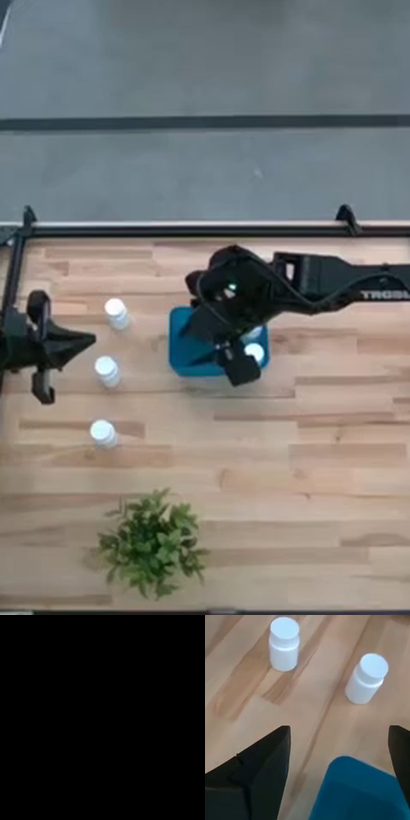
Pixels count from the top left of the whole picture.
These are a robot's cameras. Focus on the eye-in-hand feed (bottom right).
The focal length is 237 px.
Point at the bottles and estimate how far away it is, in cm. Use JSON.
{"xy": [284, 643], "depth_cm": 29.2}
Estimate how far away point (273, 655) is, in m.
0.320
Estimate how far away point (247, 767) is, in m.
0.066
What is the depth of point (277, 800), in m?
0.084
